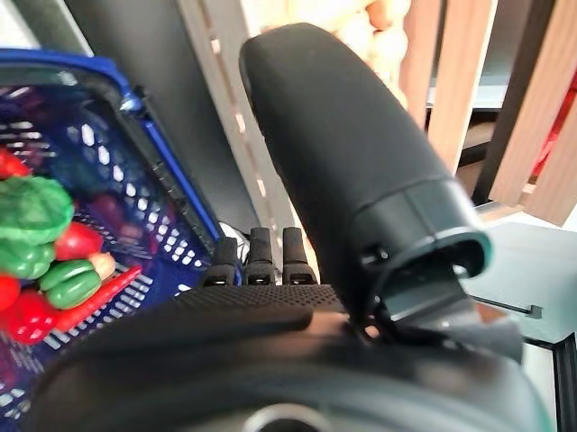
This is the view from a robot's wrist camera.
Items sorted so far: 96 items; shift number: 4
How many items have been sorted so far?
So far, 96 items have been sorted.
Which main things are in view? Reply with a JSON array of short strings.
["blue basket", "red and green vegetables", "black robotic gripper", "wooden slats"]
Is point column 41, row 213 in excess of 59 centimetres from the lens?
no
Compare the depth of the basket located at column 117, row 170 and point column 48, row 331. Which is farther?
point column 48, row 331
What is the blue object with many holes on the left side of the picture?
It is a plastic basket.
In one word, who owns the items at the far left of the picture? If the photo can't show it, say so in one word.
Unknown
